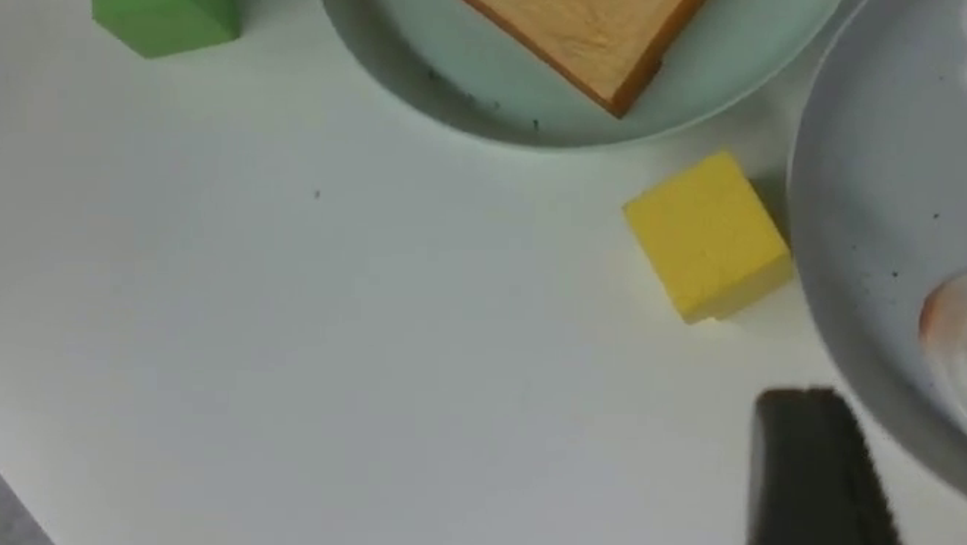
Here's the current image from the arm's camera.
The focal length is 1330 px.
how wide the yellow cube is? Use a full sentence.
The yellow cube is approximately 3.5 cm in width.
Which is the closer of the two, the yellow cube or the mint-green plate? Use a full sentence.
Between the yellow cube and the mint-green plate, the one more in the foreground is the yellow cube.
